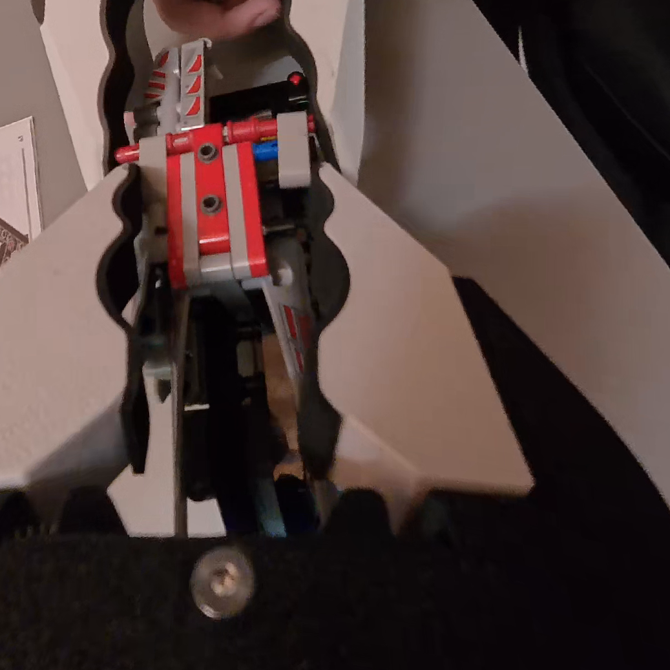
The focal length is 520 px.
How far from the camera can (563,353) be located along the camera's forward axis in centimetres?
20.9

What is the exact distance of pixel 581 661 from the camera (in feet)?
0.189

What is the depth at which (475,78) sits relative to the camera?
8.75 inches

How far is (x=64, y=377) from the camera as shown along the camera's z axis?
72mm

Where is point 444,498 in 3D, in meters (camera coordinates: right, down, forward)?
(0.011, 0.018, 0.071)

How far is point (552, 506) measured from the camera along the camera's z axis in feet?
0.237

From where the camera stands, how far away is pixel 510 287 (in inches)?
8.35

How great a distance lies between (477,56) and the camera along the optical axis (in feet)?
0.731

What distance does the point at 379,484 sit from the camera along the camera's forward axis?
7.5 centimetres

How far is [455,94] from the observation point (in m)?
0.222

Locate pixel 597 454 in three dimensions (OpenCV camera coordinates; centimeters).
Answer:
(3.1, 1.3, 7.9)
